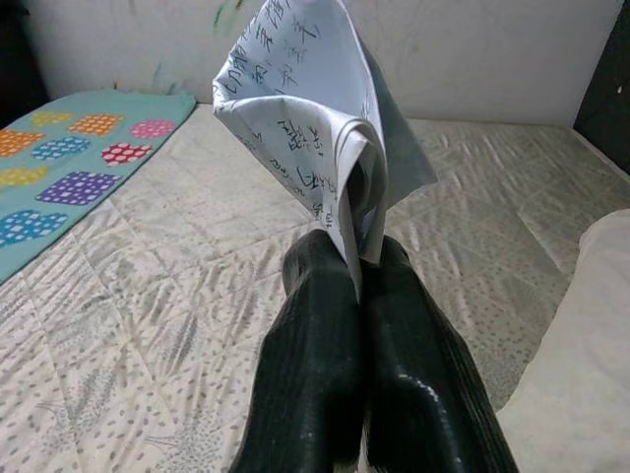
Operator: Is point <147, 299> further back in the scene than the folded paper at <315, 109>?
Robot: yes
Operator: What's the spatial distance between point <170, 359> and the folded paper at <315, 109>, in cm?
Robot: 51.9 cm
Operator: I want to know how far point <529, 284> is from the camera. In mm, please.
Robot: 670 mm
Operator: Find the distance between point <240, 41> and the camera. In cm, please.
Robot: 11.7 cm
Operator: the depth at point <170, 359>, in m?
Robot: 0.525 m
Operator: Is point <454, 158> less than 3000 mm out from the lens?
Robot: yes
